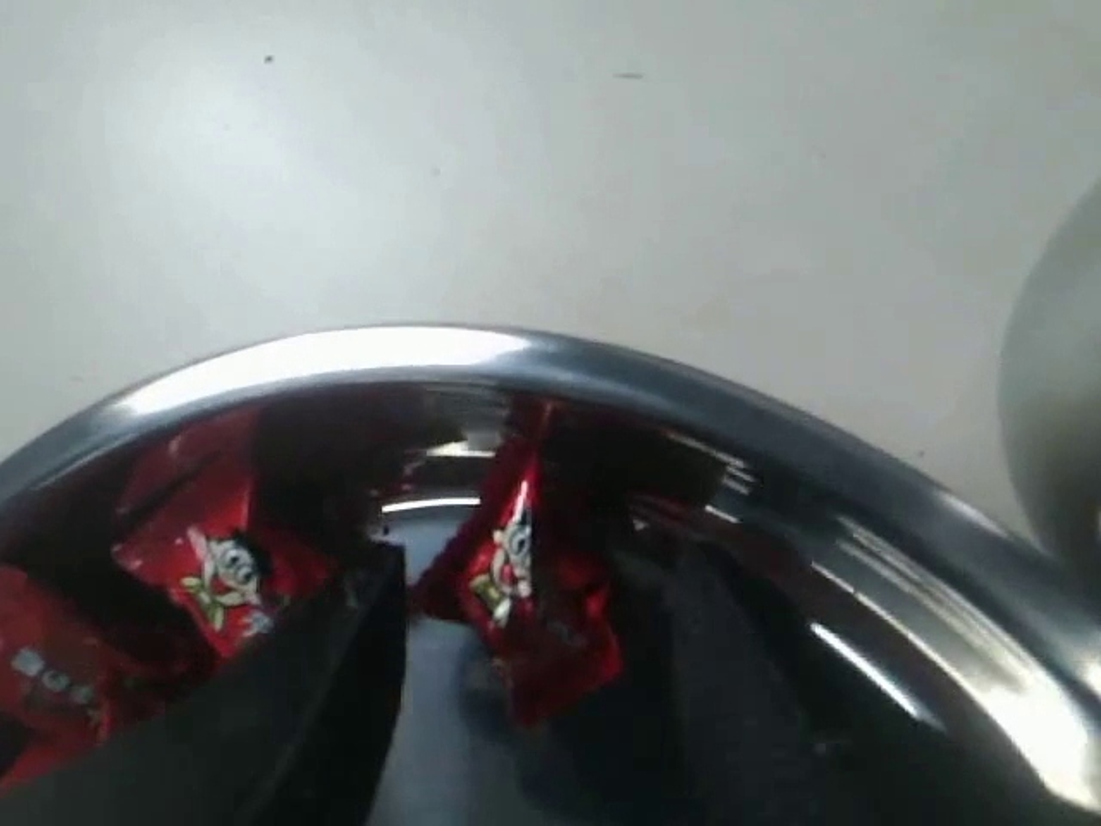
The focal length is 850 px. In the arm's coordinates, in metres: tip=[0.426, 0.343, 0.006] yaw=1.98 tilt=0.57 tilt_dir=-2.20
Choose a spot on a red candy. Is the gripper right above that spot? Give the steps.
Red candy: pixel (203, 549)
Spot straight below the gripper: (565, 594)
Gap right in the image ≈ -0.061 m
Gap up in the image ≈ 0.006 m
Image right, in the arm's axes = (cos(yaw), sin(yaw)) = (cos(1.98), sin(1.98)) = (-0.398, 0.917)
Image up, in the arm's axes = (-sin(yaw), cos(yaw)) = (-0.917, -0.398)
Move = gap right × image right + gap up × image up = -0.061 × (-0.398, 0.917) + 0.006 × (-0.917, -0.398) = (0.019, -0.058) m
New position = tip + move = (0.426, 0.343) + (0.019, -0.058) = (0.445, 0.285) m
Length of the move = √(0.019² + (-0.058)²) = 0.061 m
Lined up (within 0.02 m)? 0.061 ≥ 0.02, so no
